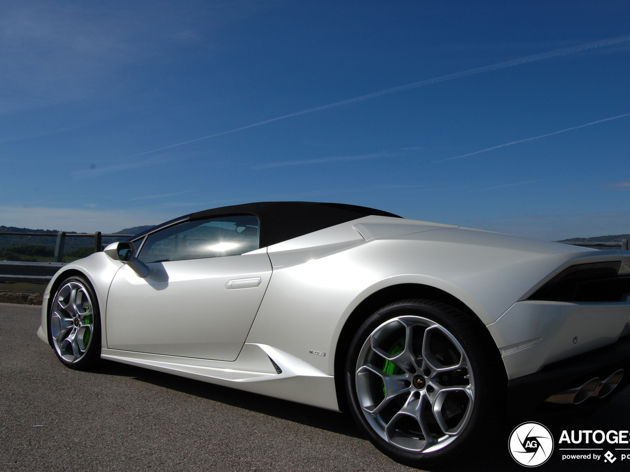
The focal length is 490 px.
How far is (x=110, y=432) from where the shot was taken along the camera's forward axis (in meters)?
2.56

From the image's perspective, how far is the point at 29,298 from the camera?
8.43 m

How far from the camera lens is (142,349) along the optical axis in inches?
134

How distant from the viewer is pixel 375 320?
2328mm

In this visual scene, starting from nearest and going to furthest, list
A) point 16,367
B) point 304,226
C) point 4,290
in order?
point 304,226
point 16,367
point 4,290

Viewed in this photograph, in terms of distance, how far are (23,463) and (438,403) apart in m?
1.85

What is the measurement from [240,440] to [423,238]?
1386 mm

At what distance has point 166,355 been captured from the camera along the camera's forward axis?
324cm

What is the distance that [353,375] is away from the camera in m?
2.38

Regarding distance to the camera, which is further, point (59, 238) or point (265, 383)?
point (59, 238)

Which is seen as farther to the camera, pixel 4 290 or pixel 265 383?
pixel 4 290

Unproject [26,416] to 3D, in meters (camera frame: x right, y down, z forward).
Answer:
(-1.63, 1.02, 2.80)

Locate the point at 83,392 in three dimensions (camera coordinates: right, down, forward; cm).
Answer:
(-154, 104, 330)

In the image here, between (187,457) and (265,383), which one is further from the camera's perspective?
(265,383)

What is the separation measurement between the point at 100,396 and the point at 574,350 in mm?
2806

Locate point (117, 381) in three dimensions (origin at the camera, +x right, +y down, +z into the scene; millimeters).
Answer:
(-1433, 1060, 3588)

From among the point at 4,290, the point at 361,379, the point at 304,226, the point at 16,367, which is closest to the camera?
the point at 361,379

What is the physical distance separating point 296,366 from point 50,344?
2.63 m

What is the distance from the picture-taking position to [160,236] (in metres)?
3.78

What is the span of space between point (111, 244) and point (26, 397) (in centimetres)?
129

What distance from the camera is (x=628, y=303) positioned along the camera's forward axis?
2.26 meters

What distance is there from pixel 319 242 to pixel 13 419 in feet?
6.43

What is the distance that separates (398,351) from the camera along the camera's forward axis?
236 cm
